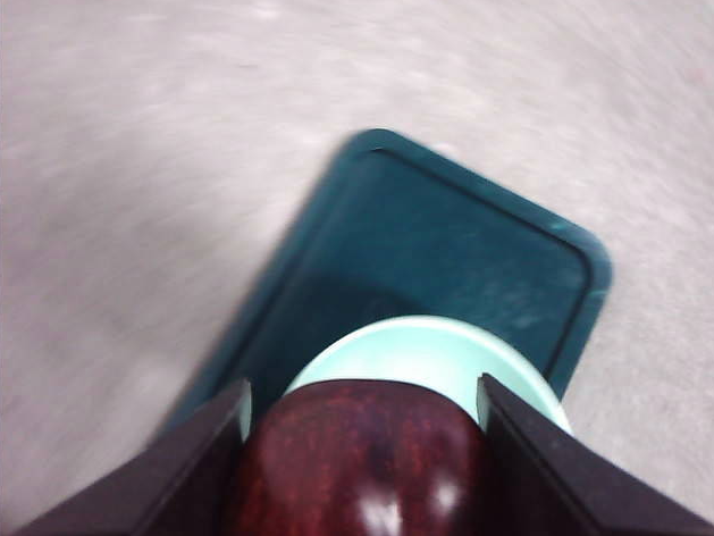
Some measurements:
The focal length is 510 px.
Depth of the plum near <363, 461> from the viewer?
8.3 cm, roughly.
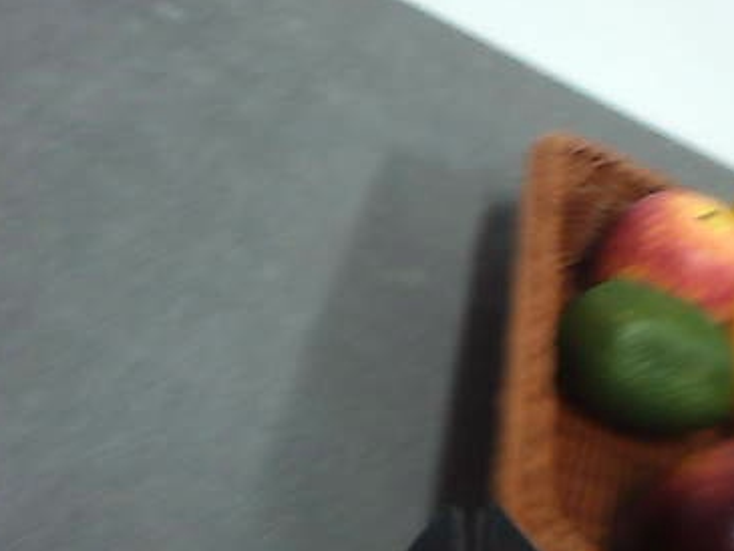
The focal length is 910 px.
Depth of the plum near <728, 535> from the viewer?
27.2 cm, roughly.
